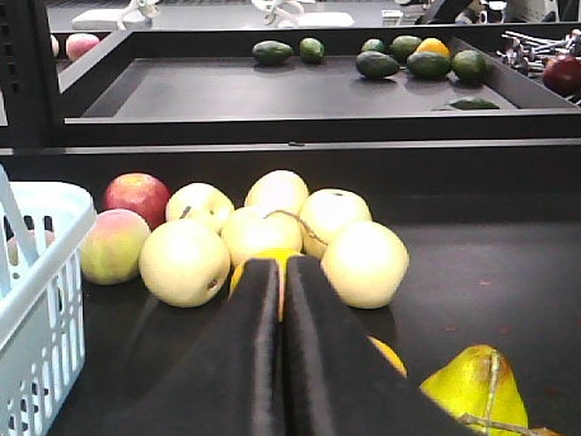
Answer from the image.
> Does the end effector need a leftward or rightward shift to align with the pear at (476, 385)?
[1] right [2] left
[1]
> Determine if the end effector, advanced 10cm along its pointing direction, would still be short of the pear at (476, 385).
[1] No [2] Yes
[2]
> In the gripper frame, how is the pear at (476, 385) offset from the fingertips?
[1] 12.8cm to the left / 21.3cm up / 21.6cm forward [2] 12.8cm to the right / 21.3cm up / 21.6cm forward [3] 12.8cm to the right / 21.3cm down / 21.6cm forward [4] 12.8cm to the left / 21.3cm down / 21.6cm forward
[3]
